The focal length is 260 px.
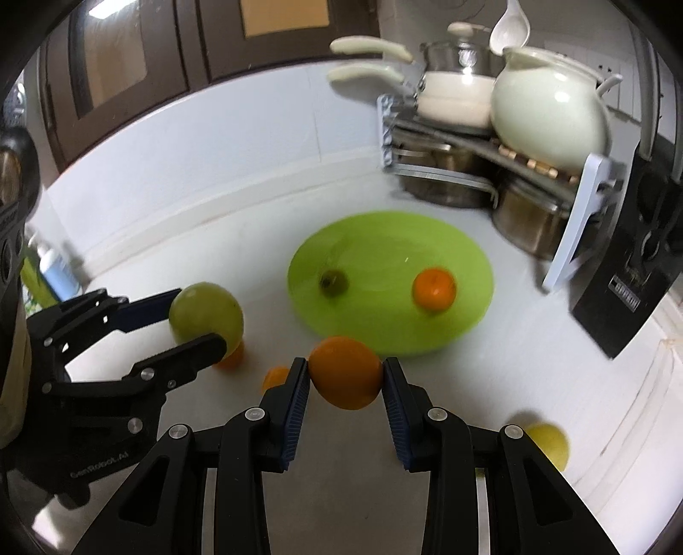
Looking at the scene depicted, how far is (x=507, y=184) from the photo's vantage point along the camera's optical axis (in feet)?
0.909

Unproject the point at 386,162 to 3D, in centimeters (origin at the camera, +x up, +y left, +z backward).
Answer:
(26.5, -8.3, -48.0)

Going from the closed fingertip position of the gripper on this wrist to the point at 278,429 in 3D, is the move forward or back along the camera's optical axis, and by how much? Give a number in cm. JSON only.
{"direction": "back", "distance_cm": 5.7}

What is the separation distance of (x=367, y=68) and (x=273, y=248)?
331 mm

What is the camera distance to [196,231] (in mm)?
427

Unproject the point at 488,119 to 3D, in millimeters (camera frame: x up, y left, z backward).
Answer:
(241, -197, -265)

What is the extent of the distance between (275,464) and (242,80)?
0.501m

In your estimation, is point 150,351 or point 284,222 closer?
point 150,351

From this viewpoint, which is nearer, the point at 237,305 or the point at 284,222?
the point at 237,305

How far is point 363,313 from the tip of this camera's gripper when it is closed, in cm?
12.2

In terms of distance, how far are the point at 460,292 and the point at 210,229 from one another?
415 mm

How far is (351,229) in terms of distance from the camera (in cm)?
33.8

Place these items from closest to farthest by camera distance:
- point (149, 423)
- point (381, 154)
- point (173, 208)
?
point (149, 423) < point (173, 208) < point (381, 154)

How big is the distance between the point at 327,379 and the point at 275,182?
439 millimetres

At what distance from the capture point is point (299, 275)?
0.918ft

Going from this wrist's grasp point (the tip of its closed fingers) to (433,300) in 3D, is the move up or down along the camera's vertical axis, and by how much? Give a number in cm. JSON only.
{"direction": "up", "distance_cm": 3.0}

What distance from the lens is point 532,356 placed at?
0.646 ft

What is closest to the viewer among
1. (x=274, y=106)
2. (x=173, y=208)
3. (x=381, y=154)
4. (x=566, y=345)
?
(x=566, y=345)

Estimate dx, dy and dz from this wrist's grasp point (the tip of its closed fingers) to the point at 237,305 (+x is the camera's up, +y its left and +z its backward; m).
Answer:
(0.029, 0.066, -0.020)

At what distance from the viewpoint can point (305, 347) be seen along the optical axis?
23.6 cm

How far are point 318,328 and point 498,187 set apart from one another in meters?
0.309

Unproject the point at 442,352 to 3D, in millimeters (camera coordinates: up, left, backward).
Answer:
(-52, -85, -216)

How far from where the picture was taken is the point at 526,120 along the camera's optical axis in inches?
6.68

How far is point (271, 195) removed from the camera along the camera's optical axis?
0.463 m

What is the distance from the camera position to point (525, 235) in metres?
0.283

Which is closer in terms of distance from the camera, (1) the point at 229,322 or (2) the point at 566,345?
(1) the point at 229,322

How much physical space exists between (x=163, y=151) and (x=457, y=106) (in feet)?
1.586
